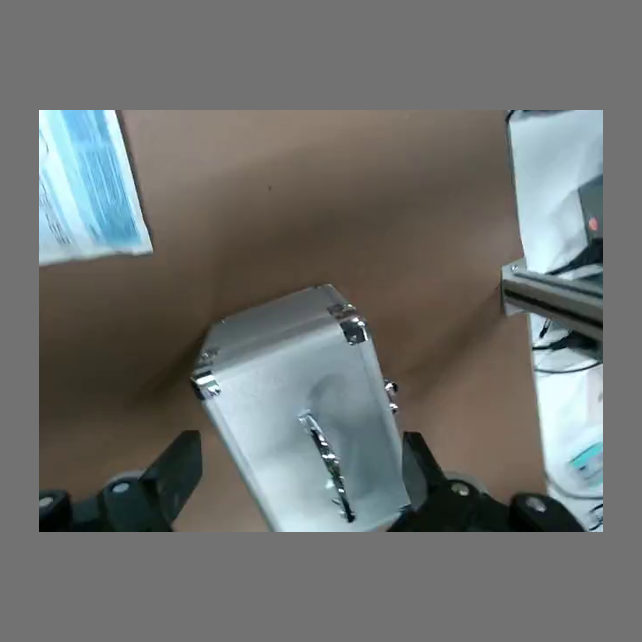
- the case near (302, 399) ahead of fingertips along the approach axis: 0.141m
